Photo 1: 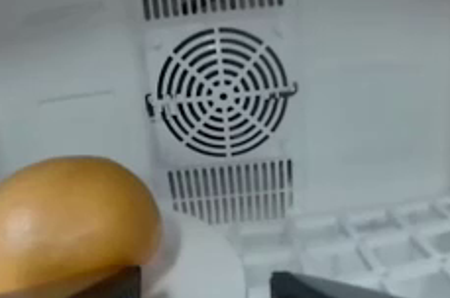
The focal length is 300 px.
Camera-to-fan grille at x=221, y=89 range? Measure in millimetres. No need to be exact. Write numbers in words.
One hundred seventy-seven millimetres

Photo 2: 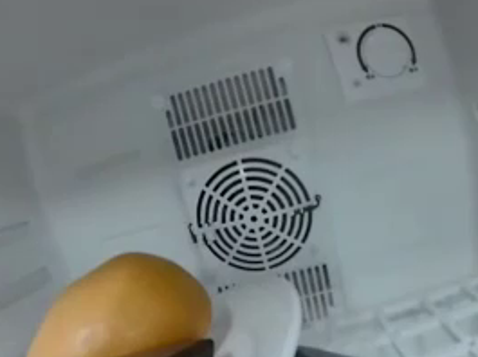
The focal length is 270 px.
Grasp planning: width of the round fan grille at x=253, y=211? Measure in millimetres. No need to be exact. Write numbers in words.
Eighty-two millimetres

